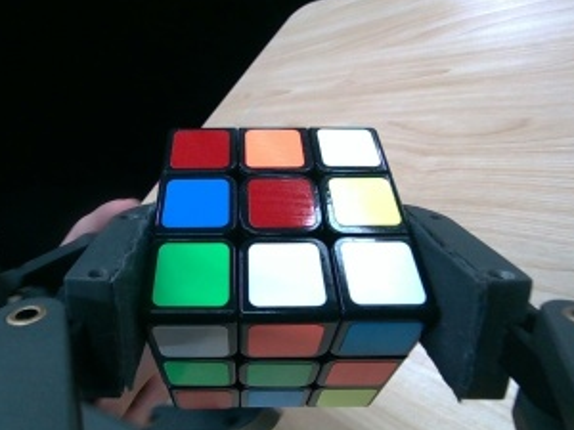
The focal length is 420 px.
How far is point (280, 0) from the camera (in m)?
1.313
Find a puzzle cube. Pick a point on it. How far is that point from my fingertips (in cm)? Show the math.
Where the fingertips would meet: at (274, 232), depth ≈ 11.2 cm
Puzzle cube: at (289, 304), depth ≈ 7.7 cm
Ahead = object depth - fingertip depth = 7.7 - 11.2 = -3.5 cm
Right of the fingertips ≈ 0.0 cm
Down from the fingertips ≈ 1.1 cm
Straight-line distance = √(ahead² + right² + down²) = √((-3.5)² + 0.0² + 1.1²) = 3.7 cm
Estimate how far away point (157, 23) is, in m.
1.089
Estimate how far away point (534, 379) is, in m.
0.062
